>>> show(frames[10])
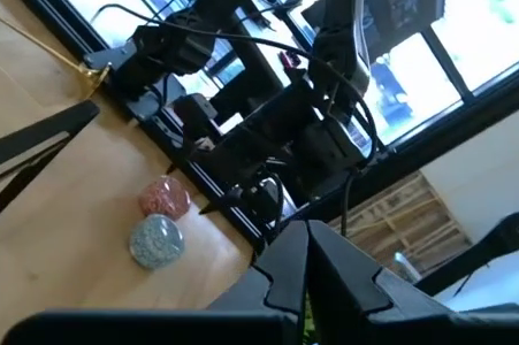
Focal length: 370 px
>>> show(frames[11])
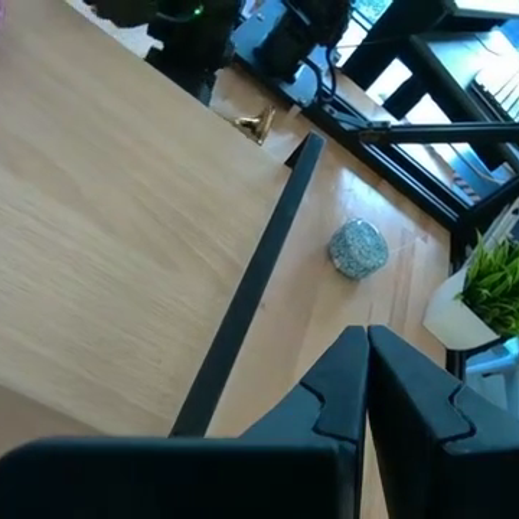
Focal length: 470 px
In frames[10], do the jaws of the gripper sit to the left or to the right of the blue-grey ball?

Right

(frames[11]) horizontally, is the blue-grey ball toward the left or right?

Right

